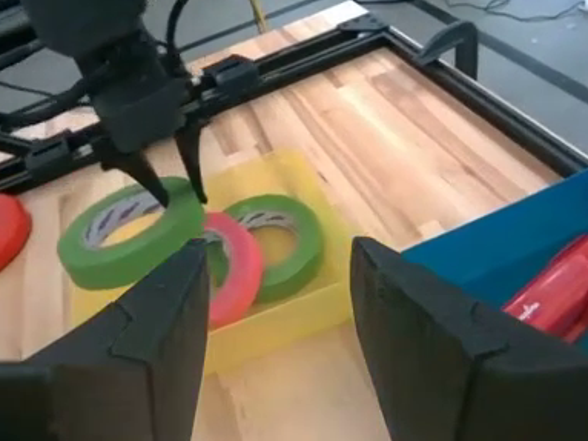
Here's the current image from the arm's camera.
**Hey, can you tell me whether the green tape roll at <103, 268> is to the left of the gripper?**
Yep

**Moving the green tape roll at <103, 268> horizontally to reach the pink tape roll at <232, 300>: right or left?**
Right

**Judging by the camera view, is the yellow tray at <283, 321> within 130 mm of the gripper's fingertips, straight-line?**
Nope

